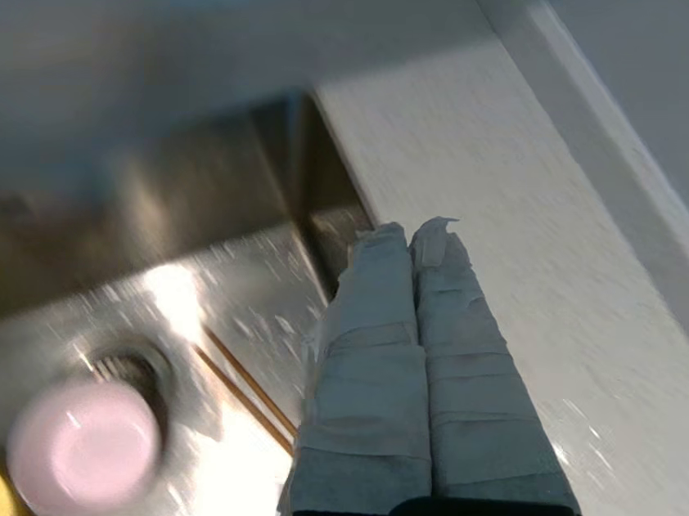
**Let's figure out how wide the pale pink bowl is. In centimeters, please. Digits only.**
13.7

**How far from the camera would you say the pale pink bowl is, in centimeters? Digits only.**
46.9

